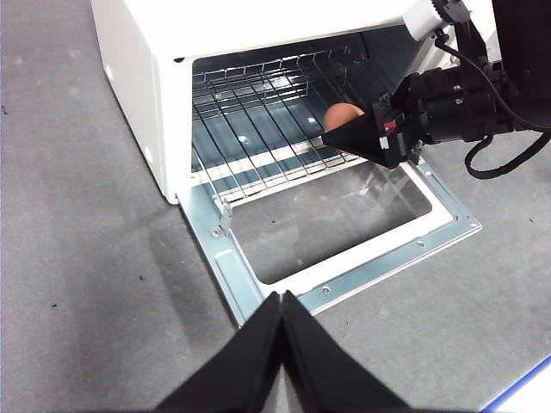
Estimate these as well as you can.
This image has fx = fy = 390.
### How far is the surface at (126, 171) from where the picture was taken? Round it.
Approx. 43 cm.

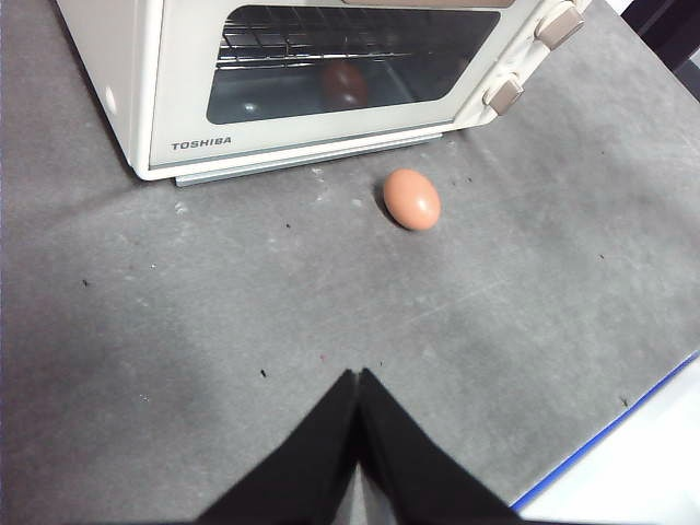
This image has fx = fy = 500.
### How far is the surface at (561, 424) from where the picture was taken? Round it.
Approx. 40 cm.

